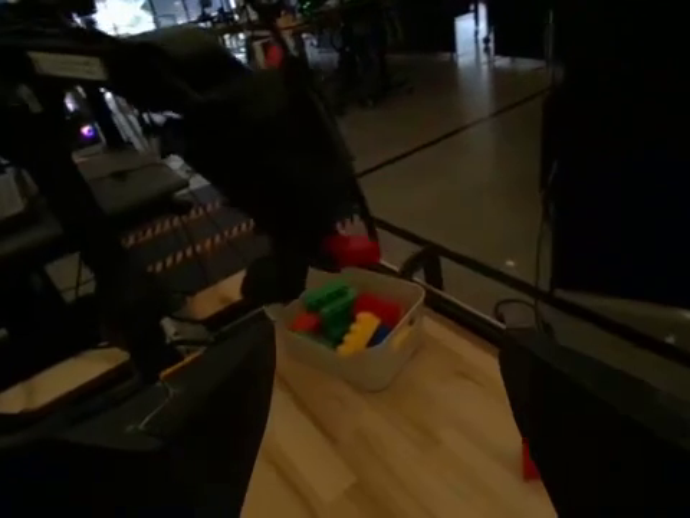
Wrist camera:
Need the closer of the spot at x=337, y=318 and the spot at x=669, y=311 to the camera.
spot at x=337, y=318
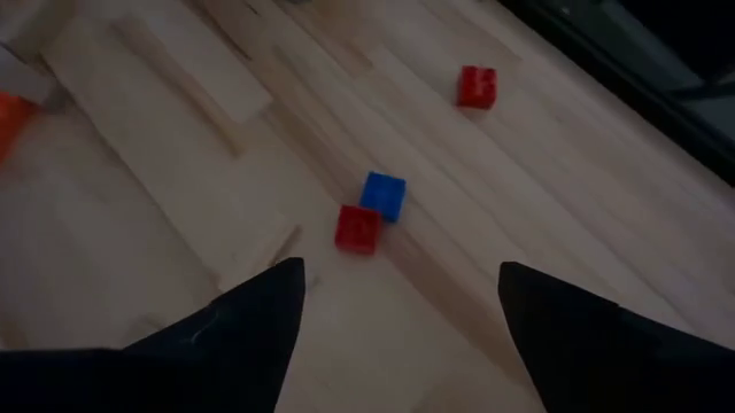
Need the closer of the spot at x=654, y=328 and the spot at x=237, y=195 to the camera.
spot at x=654, y=328
